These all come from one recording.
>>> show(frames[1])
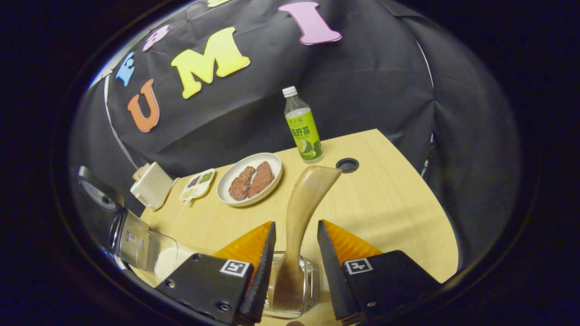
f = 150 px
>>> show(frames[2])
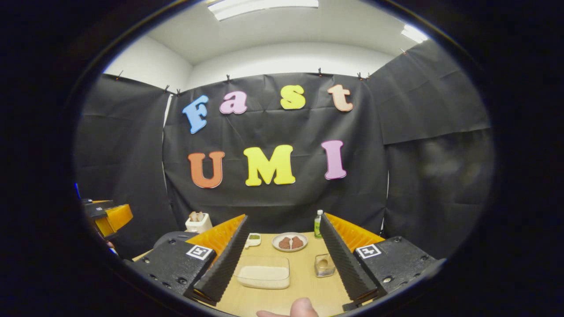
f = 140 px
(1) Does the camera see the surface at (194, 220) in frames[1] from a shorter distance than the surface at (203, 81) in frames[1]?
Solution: yes
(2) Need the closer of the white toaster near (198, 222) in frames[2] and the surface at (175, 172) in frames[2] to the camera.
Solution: the white toaster near (198, 222) in frames[2]
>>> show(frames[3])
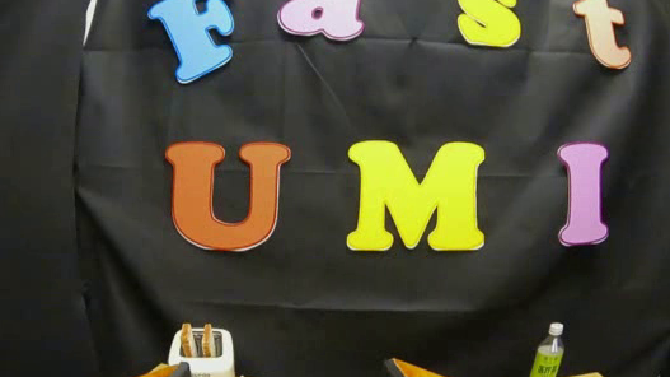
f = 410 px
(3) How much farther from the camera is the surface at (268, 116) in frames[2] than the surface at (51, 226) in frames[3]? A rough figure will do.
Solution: 190 mm
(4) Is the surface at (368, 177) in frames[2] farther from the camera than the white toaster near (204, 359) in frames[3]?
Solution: yes
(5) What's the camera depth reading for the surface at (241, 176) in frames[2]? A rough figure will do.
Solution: about 977 mm
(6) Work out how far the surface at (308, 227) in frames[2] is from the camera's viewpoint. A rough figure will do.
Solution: about 953 mm
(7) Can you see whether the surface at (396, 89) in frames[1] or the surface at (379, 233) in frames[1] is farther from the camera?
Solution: the surface at (396, 89) in frames[1]
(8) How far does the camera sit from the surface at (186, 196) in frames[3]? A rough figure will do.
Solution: about 942 mm
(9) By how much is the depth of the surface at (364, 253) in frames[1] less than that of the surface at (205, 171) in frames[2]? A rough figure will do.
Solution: 876 mm
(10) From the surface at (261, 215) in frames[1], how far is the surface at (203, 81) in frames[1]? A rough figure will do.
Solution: about 636 mm
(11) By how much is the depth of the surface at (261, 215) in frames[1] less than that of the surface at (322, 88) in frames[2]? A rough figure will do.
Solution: 741 mm
